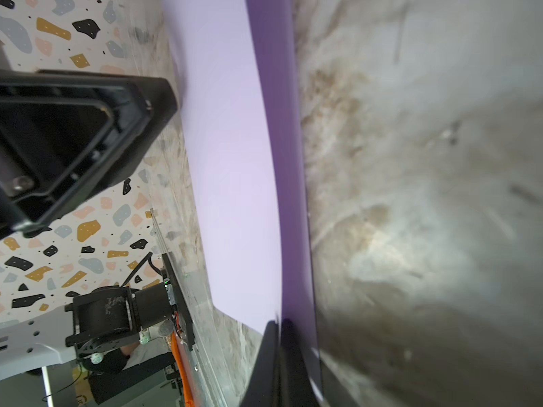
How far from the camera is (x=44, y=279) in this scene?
1.975 feet

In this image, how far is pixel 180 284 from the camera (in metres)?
0.390

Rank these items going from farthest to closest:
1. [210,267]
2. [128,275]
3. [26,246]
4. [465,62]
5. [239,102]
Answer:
[128,275] → [26,246] → [210,267] → [239,102] → [465,62]

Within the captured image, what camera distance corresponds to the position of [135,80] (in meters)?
0.104

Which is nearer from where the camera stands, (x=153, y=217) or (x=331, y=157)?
(x=331, y=157)

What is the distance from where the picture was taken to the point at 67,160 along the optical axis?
0.123 metres

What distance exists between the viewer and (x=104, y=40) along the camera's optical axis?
1.669 ft

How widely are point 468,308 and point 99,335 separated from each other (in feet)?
1.446

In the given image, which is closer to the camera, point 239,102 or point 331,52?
point 331,52

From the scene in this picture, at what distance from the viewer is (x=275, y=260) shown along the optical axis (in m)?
0.088

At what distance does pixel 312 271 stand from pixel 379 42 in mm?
59

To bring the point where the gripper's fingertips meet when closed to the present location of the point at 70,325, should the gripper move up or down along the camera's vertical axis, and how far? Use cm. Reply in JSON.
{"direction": "down", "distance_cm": 11.2}

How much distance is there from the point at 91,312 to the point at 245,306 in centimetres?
35.6

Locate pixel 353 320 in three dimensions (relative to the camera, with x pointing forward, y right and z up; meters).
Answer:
(0.063, 0.023, -0.031)

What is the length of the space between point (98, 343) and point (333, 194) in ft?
1.422

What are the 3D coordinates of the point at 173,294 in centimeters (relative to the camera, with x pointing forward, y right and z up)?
(40.3, -16.7, -14.8)

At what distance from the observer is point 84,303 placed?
358 millimetres

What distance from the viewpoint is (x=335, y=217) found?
6.1cm

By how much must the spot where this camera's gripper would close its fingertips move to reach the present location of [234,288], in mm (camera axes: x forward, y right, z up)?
(42, -24, 2)

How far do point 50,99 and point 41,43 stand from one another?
1.868 feet

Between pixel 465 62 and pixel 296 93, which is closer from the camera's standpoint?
pixel 465 62

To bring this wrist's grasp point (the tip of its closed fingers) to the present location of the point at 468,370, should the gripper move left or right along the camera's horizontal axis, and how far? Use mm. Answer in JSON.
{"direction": "right", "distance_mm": 33}

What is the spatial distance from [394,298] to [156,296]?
0.447 meters

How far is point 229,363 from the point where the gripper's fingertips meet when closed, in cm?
13.5

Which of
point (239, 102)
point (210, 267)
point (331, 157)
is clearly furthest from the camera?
point (210, 267)

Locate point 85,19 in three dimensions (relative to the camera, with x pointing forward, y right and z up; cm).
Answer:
(48.4, -38.2, 35.6)

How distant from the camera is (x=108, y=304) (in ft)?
1.210
